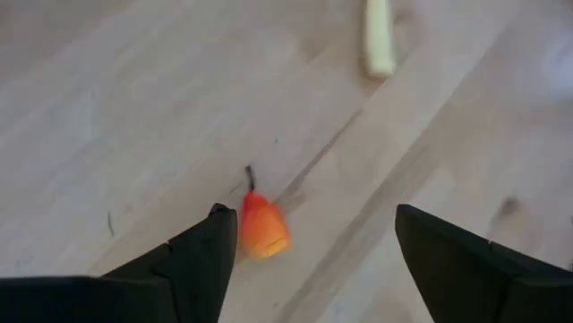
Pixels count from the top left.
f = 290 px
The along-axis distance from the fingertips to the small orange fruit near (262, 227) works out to 3.4 cm.
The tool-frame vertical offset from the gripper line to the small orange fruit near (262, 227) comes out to 2.7 cm down.
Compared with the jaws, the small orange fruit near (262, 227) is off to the left.
